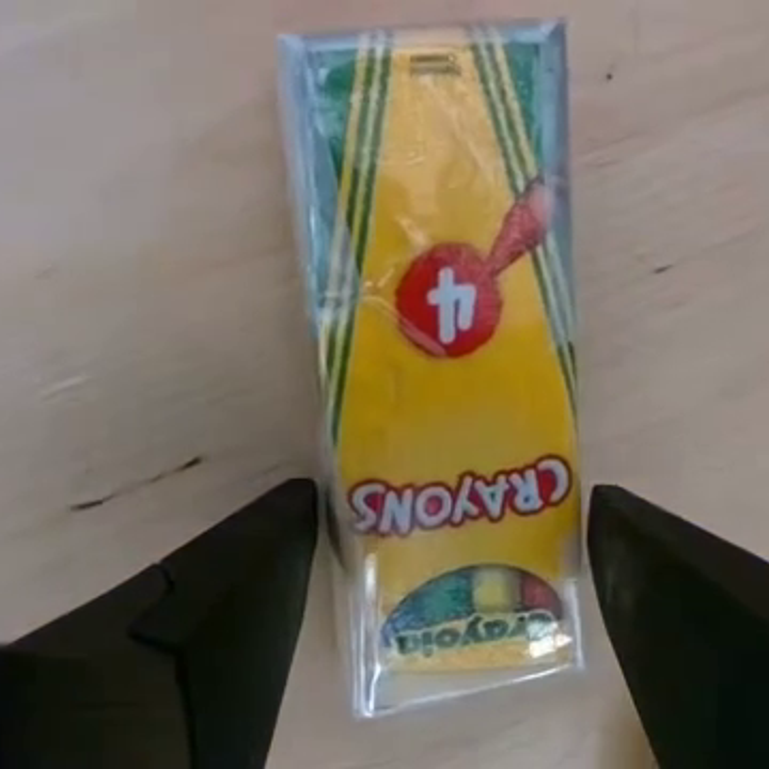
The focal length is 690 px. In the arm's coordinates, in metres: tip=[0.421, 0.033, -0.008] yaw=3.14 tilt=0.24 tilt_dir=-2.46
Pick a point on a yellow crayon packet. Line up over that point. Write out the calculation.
Yellow crayon packet: at (421, 107)
Spot straight below the gripper: (446, 511)
Error right in the picture: about -0.008 m
Error up in the picture: about 0.057 m
Picture right, in the arm's axes = (cos(yaw), sin(yaw)) = (cos(3.14), sin(3.14)) = (-1.000, 0.002)
Picture up, in the arm's axes = (-sin(yaw), cos(yaw)) = (-0.002, -1.000)
Move = error right * picture right + error up * picture up = -0.008 * (-1.000, 0.002) + 0.057 * (-0.002, -1.000) = (0.008, -0.057) m
New position = tip + move = (0.421, 0.033) + (0.008, -0.057) = (0.429, -0.024) m
Distance to move = sqrt(0.008^2 + (-0.057)^2) = 0.058 m
Lined up to begin with (within 0.02 m)? 0.058 >= 0.02, so no
